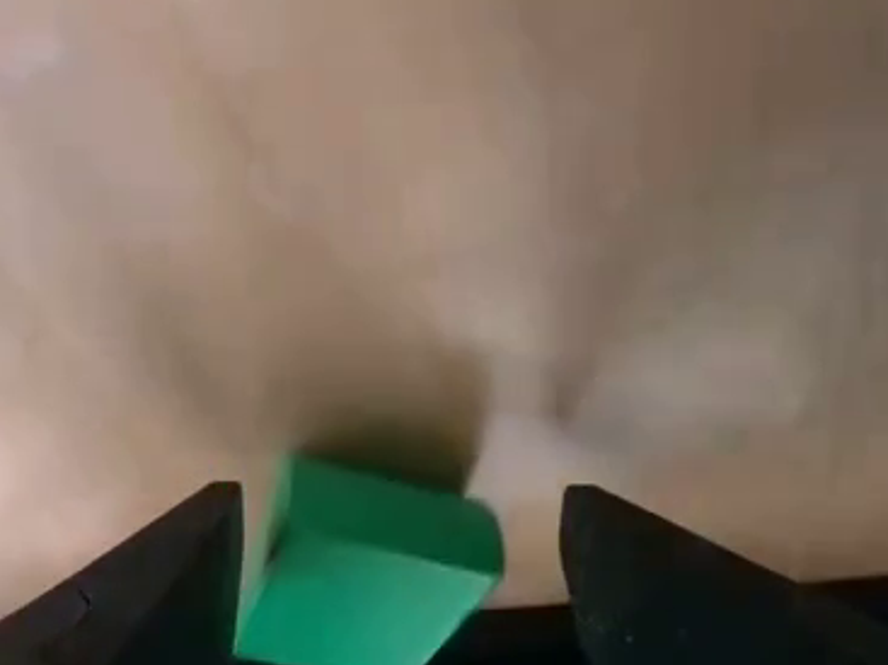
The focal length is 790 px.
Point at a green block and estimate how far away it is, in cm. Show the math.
Position in the image: (361, 567)
Edges: (269, 551), (473, 612)
Size in pixels = √((473 - 269)² + (612 - 551)²) = 213 px
Real size ≈ 3.0 cm
Depth = focal length × real size / size in pixels = 790 × 3.0 / 213 = 11.1 cm
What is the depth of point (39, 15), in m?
0.07
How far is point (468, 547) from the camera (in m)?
0.11
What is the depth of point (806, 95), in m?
0.07
